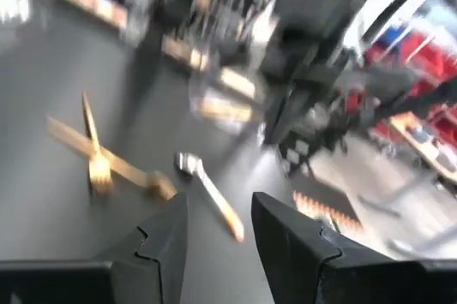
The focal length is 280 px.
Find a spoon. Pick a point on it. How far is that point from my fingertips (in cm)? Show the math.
Where the fingertips would meet: at (221, 205), depth ≈ 11.0 cm
Spoon: at (188, 162), depth ≈ 46.9 cm
Forward = object depth - fingertip depth = 46.9 - 11.0 = 35.9 cm
Right of the fingertips ≈ -2.3 cm
Down from the fingertips ≈ -1.0 cm
Straight-line distance = √(forward² + right² + down²) = √(35.9² + (-2.3)² + (-1.0)²) = 36.0 cm
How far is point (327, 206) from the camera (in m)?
2.554
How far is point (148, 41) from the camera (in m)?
0.708
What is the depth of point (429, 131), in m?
2.844
